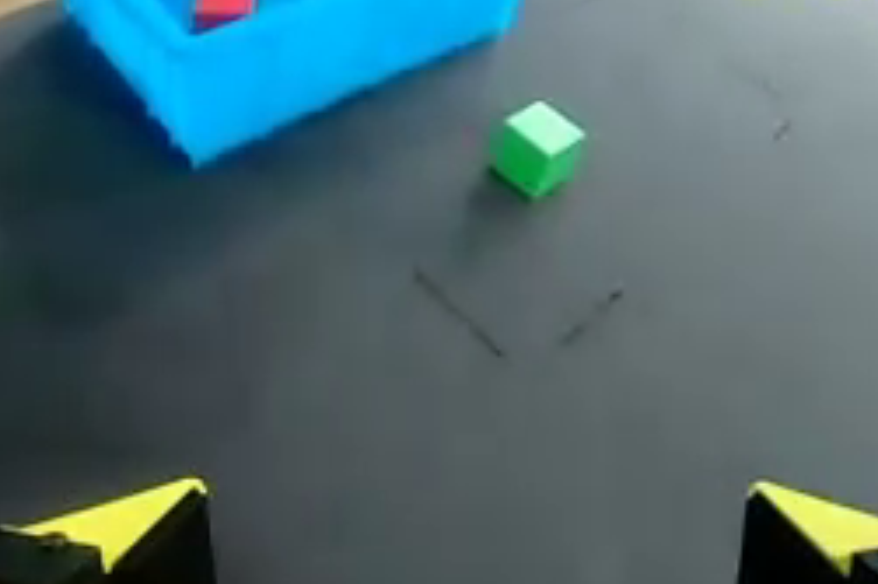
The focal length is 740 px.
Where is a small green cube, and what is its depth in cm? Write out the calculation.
Position in the image: (536, 141)
Edge pixels: (506, 180), (568, 119)
Size in pixels = √((568 − 506)² + (180 − 119)²) = 87 px
Real size ≈ 4.1 cm
Depth = focal length × real size / size in pixels = 740 × 4.1 / 87 = 34.9 cm
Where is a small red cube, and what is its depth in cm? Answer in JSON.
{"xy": [218, 1], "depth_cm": 34.4}
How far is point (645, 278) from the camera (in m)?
0.333
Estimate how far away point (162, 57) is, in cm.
28.1
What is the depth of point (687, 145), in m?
0.408
